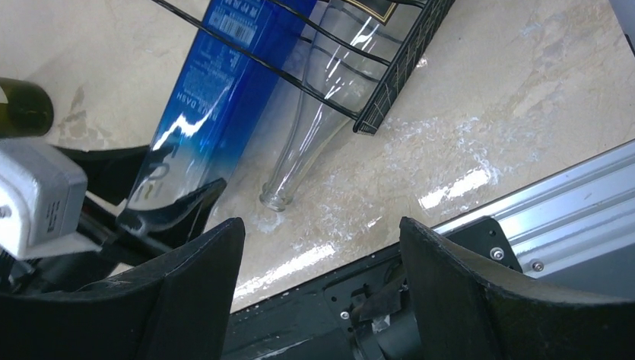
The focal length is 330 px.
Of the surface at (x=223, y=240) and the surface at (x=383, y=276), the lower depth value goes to the surface at (x=223, y=240).
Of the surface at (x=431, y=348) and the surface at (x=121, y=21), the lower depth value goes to the surface at (x=431, y=348).
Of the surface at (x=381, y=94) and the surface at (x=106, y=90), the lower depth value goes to the surface at (x=381, y=94).
